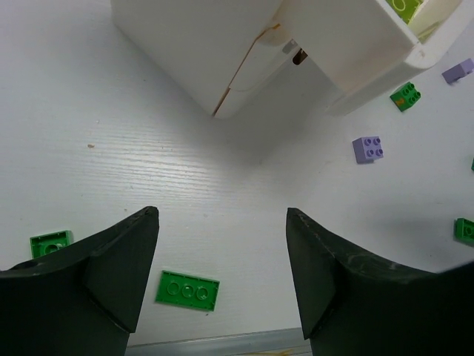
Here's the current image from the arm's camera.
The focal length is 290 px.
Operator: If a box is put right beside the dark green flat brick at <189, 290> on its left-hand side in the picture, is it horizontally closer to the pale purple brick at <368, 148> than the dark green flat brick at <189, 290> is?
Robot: no
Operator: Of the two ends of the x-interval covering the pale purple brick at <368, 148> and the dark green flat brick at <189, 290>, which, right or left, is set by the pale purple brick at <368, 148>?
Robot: right
